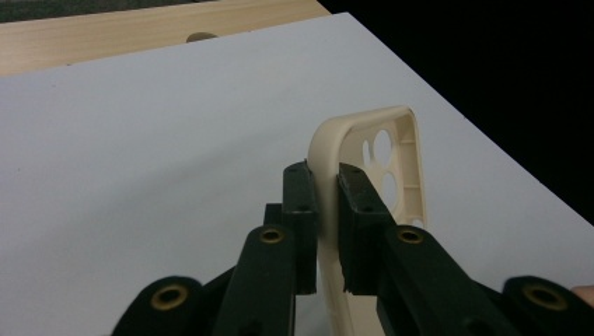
Input: does point (213, 220) exceed 50 centimeters in distance from the camera
Output: no
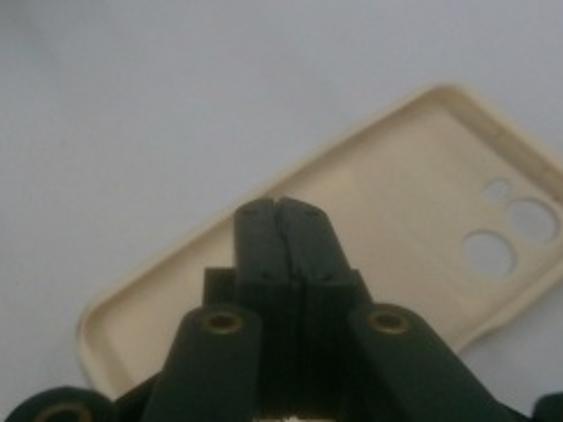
Input: does point (110, 68) exceed 10 centimeters in distance from the camera
Output: yes
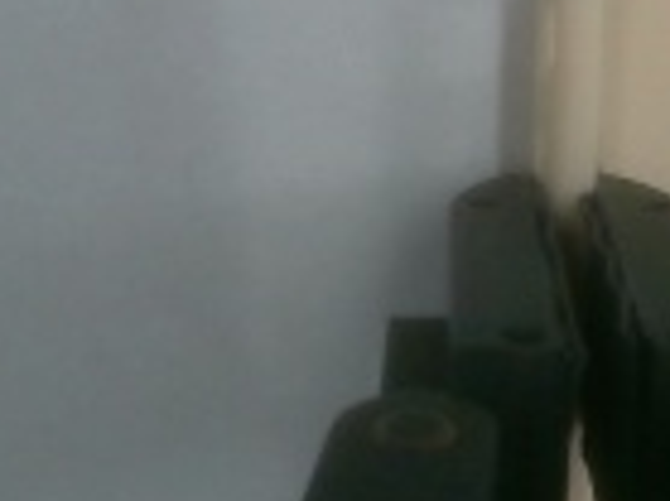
Input: does point (12, 445) exceed 20 centimeters in distance from the camera
Output: no
